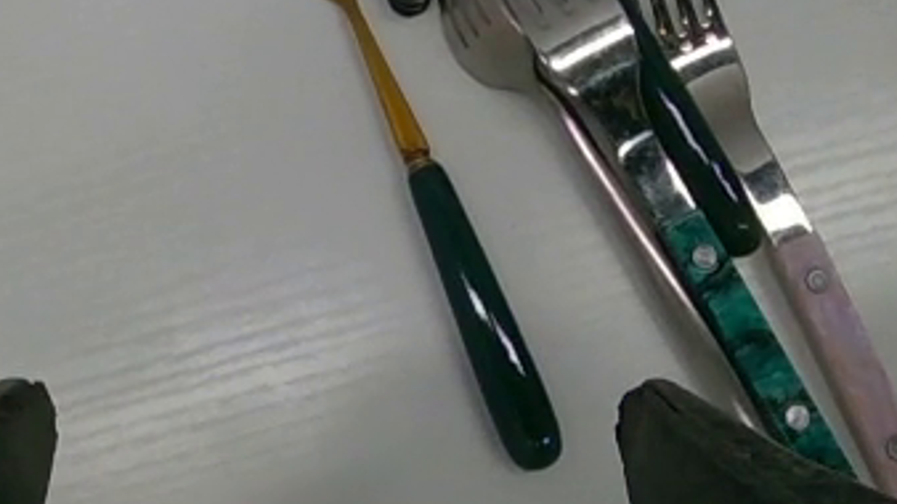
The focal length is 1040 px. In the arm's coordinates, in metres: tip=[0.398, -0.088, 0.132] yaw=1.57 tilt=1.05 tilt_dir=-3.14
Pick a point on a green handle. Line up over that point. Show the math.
Green handle: pixel (436, 200)
Spot straight below the gripper: (358, 421)
Offset right in the picture ≈ 0.020 m
Offset up in the picture ≈ 0.054 m
Picture right, in the arm's axes = (cos(yaw), sin(yaw)) = (cos(1.57), sin(1.57)) = (0.001, 1.000)
Picture up, in the arm's axes = (-sin(yaw), cos(yaw)) = (-1.000, 0.001)
Move = offset right × picture right + offset up × picture up = 0.020 × (0.001, 1.000) + 0.054 × (-1.000, 0.001) = (-0.054, 0.020) m
New position = tip + move = (0.398, -0.088) + (-0.054, 0.020) = (0.344, -0.068) m
Length of the move = √((-0.054)² + 0.020²) = 0.058 m
Lined up before the move (within 0.02 m)? 0.058 ≥ 0.02, so no
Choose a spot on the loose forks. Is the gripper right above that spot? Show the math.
Loose forks: pixel (569, 70)
Spot straight below the gripper: (358, 421)
Offset right in the picture ≈ 0.053 m
Offset up in the picture ≈ 0.086 m
Picture right, in the arm's axes = (cos(yaw), sin(yaw)) = (cos(1.57), sin(1.57)) = (0.001, 1.000)
Picture up, in the arm's axes = (-sin(yaw), cos(yaw)) = (-1.000, 0.001)
Move = offset right × picture right + offset up × picture up = 0.053 × (0.001, 1.000) + 0.086 × (-1.000, 0.001) = (-0.086, 0.053) m
New position = tip + move = (0.398, -0.088) + (-0.086, 0.053) = (0.312, -0.035) m
Length of the move = √((-0.086)² + 0.053²) = 0.101 m
Lined up (within 0.02 m)? 0.101 ≥ 0.02, so no
